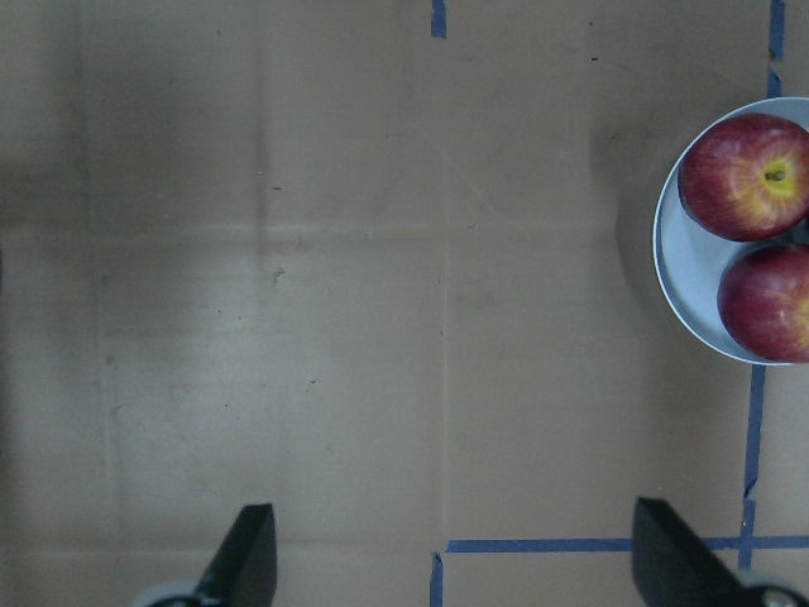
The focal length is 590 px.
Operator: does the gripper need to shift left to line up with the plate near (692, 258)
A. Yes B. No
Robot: B. No
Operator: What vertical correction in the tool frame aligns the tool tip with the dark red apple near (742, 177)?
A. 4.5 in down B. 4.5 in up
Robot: B. 4.5 in up
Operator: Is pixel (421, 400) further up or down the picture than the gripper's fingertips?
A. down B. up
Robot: B. up
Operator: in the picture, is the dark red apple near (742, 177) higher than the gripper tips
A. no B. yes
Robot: B. yes
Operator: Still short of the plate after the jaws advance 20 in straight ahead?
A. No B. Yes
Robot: A. No
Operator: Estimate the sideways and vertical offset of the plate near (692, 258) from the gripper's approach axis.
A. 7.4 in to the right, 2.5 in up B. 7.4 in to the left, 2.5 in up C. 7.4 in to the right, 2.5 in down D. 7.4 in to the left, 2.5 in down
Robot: A. 7.4 in to the right, 2.5 in up
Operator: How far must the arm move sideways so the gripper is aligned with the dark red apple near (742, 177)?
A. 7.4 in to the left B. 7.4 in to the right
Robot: B. 7.4 in to the right
